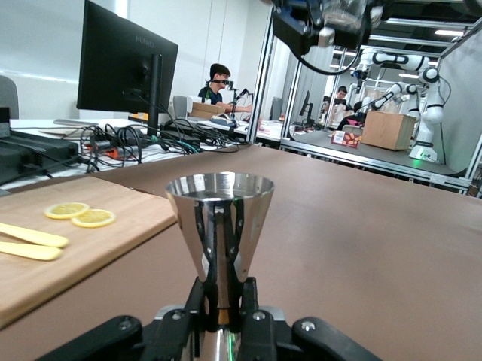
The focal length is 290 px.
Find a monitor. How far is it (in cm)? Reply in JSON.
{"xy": [128, 62], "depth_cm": 106.5}
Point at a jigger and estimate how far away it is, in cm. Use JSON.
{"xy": [220, 207], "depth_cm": 10.6}
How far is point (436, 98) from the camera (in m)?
2.392
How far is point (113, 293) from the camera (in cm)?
32.2
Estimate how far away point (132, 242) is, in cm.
40.5
